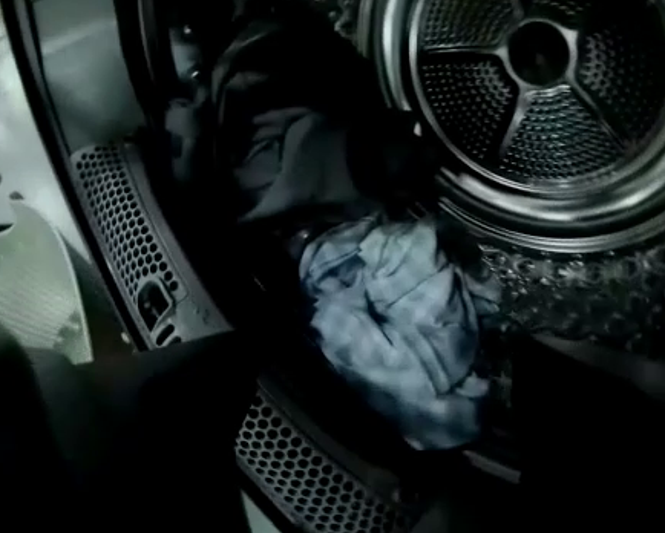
Roughly how far is the surface at 440,308 from the surface at 210,296 in the actual scene?
15.6 cm
Tell me how far into the scene the surface at 294,189 sits, measured from the camera.
16.6 cm
Say how far the surface at 409,39 is from the surface at 402,304.
41.0 cm
Measure the straight-line distance from the surface at 514,156 to the surface at 579,143.
10.2 cm
Which is nearer to us in this shot, the surface at 514,156 or the surface at 210,296?
the surface at 210,296
Work out whether the surface at 409,39 or the surface at 579,143 is the more distant one.
the surface at 409,39
